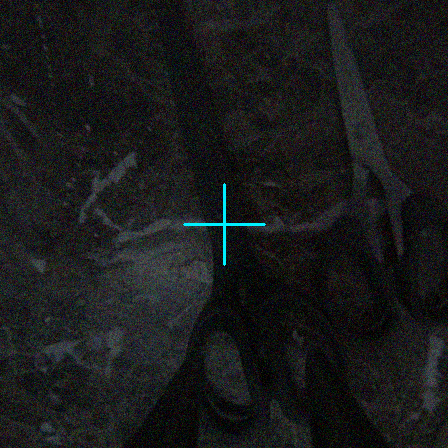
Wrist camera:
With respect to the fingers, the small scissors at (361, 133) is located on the right.
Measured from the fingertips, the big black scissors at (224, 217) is 0.05 m away.
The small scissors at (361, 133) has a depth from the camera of 0.09 m.
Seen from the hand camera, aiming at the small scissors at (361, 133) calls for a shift up.
